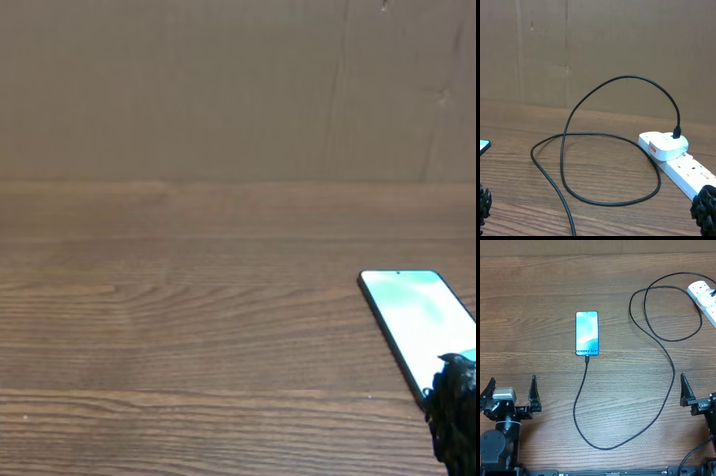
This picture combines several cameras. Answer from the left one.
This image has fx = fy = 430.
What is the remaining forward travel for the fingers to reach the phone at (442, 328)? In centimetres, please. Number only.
20.2
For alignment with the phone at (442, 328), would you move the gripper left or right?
right
